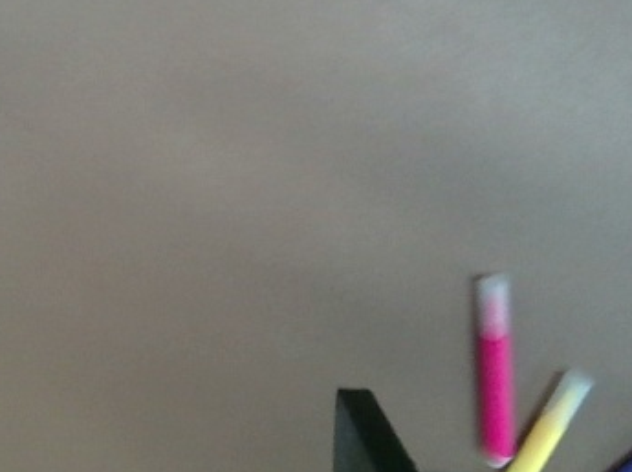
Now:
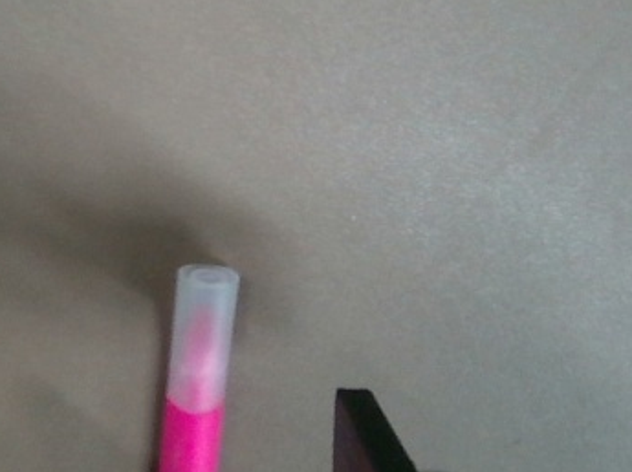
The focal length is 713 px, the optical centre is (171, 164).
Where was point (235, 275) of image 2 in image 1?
[506, 276]
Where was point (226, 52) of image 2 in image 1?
[483, 193]
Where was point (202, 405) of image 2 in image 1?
[499, 335]
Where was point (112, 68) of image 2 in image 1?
[437, 211]
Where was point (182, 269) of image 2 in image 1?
[479, 280]
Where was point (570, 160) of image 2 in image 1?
out of view
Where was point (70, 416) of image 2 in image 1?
[437, 353]
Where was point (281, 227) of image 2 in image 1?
[516, 255]
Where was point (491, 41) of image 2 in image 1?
[594, 161]
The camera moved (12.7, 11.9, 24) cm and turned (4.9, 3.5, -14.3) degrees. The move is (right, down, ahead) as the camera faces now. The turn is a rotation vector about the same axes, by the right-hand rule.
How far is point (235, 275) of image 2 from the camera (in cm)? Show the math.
Same point in image 1: (506, 276)
Lens distortion: small
With the camera's turn undone = (506, 276) rotated by (-4.9, -3.5, 14.3) degrees = (416, 410)
Parallax in x = 416 − 235 = 181 px
Pixels from centre = 416 − 171 = 245 px
Depth = (focal length × move right − pixels from centre × move ahead) ÷ parallax = (713 × 12.7 − 245 × 24) ÷ 181 = (9055.1 − 5880) ÷ 181 = 3175.1 ÷ 181 = 17.5 cm
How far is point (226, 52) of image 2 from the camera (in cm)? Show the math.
Same point in image 1: (483, 193)
Lens distortion: small
With the camera's turn undone = (483, 193) rotated by (-4.9, -3.5, 14.3) degrees = (412, 323)
Parallax in y = 323 − 52 = 271 px
Pixels from centre = 323 − 164 = 159 px
Depth = (focal length × move down − pixels from centre × move ahead) ÷ parallax = (713 × 11.9 − 159 × 24) ÷ 271 = (8484.7 − 3816) ÷ 271 = 4668.7 ÷ 271 = 17.2 cm
